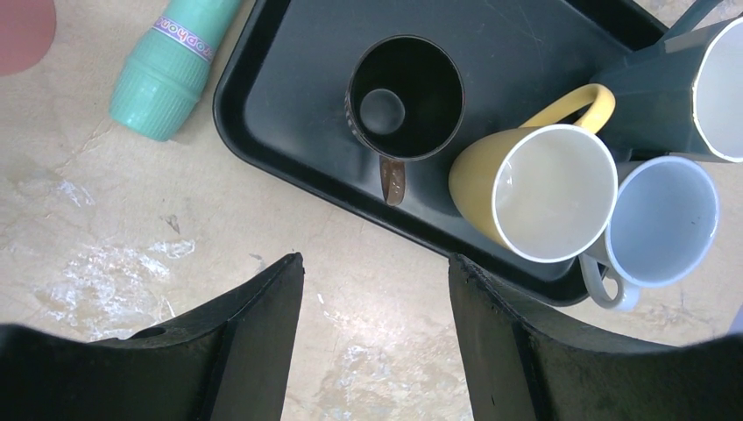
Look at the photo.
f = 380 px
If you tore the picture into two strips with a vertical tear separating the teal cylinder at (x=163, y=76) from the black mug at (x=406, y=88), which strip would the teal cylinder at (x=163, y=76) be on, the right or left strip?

Left

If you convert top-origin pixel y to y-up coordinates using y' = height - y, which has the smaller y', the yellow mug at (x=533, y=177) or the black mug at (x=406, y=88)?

The yellow mug

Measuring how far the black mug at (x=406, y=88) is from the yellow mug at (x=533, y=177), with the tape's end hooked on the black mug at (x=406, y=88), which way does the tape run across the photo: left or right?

Right

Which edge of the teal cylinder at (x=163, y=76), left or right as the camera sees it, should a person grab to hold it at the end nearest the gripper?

Right

